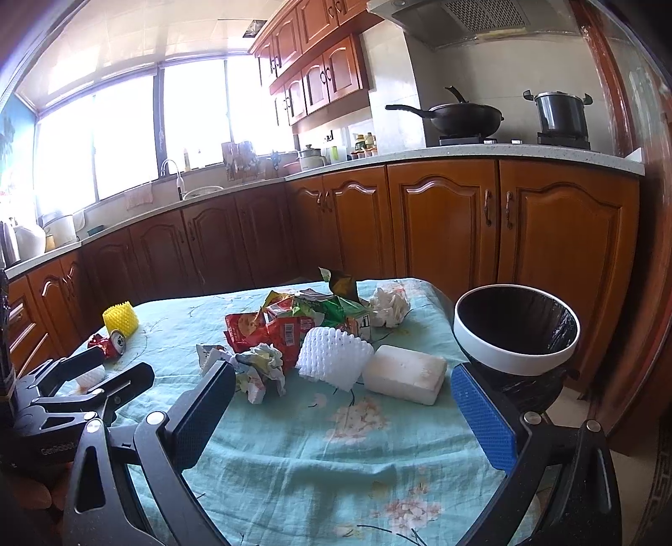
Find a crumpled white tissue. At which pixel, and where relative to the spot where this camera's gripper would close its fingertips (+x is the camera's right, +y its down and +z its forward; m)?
[389,309], offset (0.066, -0.006, 0.230)

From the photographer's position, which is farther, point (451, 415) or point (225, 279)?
point (225, 279)

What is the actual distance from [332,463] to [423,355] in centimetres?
14.4

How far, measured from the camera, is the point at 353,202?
1.173 metres

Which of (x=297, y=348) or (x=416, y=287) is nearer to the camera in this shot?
(x=297, y=348)

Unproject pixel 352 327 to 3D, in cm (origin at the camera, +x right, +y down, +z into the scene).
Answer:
(1.4, 5.2, 33.5)

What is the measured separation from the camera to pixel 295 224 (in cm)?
168.9

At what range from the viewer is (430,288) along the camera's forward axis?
49.8cm

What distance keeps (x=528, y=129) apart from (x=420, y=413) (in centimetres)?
131.8

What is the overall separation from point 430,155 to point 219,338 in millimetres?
827

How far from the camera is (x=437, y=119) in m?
0.838

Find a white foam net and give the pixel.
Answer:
(334,359)

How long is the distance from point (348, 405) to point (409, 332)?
0.151 metres

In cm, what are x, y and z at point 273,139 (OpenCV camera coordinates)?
(-63.0, -137.0, 204.8)

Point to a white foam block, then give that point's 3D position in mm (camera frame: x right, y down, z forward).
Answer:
(405, 374), at (64, 86, 242)

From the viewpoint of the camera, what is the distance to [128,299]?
4.053ft

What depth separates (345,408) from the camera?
0.252 metres

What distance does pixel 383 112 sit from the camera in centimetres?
116.2

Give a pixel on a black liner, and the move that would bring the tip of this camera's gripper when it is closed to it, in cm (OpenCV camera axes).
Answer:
(517,332), offset (32.3, 4.6, 26.3)

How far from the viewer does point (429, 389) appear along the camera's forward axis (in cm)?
22.3

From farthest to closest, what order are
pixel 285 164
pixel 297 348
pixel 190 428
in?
1. pixel 285 164
2. pixel 297 348
3. pixel 190 428
